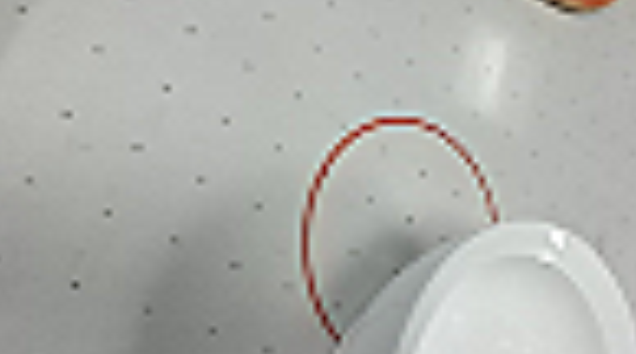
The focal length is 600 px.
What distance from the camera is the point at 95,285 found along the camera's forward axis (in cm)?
20.8

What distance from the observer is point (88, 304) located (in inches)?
8.14

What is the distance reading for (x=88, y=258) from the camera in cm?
20.8

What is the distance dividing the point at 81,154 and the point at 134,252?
3.8cm

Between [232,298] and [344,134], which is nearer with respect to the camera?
[232,298]

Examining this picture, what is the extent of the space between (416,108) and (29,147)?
169 mm

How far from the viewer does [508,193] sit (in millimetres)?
324

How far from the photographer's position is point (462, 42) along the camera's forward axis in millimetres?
316

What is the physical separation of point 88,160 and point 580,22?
1.036ft

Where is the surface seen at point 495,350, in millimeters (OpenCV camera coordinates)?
(81, 79, 264)

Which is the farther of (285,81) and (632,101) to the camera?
(632,101)

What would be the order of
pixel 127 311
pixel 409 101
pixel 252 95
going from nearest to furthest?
1. pixel 127 311
2. pixel 252 95
3. pixel 409 101

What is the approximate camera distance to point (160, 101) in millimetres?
226

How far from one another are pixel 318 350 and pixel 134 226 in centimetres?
9.0

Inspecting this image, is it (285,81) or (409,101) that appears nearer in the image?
(285,81)

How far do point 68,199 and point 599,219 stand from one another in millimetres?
311

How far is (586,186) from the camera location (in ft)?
1.20

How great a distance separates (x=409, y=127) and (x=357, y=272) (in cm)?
7.6

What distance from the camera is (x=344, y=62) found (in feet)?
0.89

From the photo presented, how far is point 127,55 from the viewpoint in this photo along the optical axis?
222 mm

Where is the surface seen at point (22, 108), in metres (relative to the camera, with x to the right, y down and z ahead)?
(-0.093, -0.022, 0.202)

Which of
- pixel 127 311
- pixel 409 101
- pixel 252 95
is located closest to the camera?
pixel 127 311

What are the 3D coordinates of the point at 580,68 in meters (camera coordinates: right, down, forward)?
(0.171, -0.071, 0.372)
